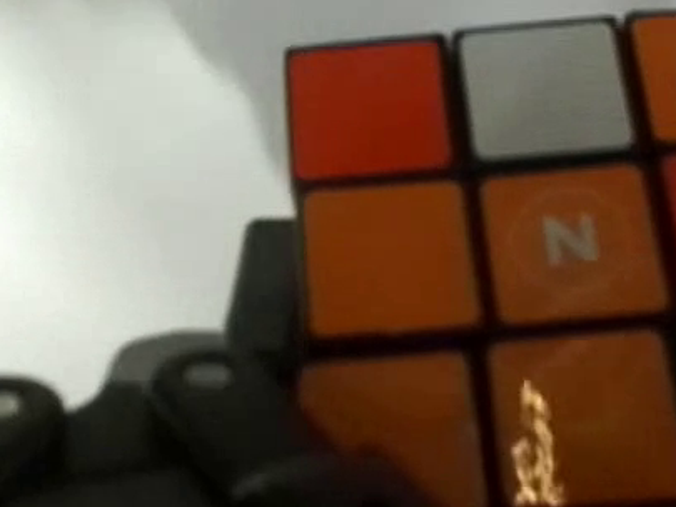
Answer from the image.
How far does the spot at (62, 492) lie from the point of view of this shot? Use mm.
109
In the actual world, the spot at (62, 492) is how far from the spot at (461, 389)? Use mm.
45
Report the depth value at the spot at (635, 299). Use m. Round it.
0.14
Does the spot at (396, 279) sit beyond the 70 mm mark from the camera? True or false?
true
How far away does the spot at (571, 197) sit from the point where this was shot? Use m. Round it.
0.14
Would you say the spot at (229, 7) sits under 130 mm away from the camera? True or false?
false
